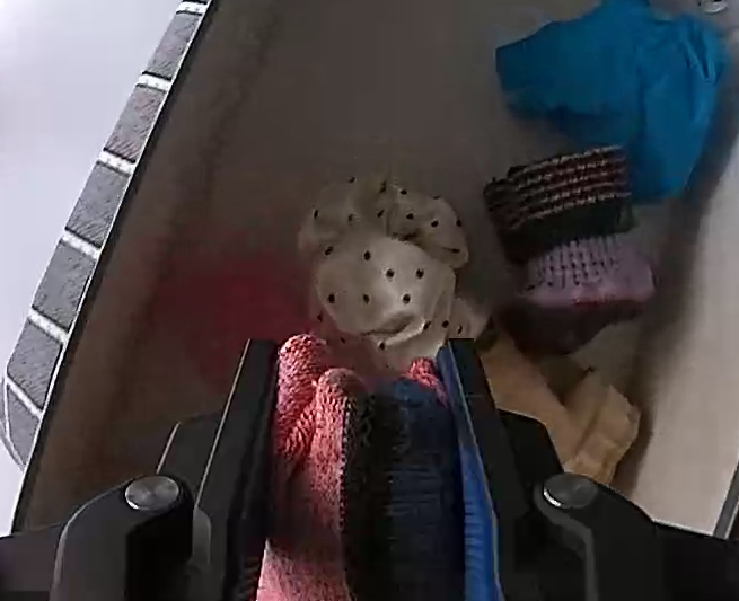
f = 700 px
[INFO] depth of point x=669, y=192: 26 cm
[INFO] depth of point x=184, y=277: 26 cm
[INFO] depth of point x=538, y=584: 7 cm
[INFO] depth of point x=160, y=327: 26 cm
[INFO] depth of point x=599, y=522: 8 cm
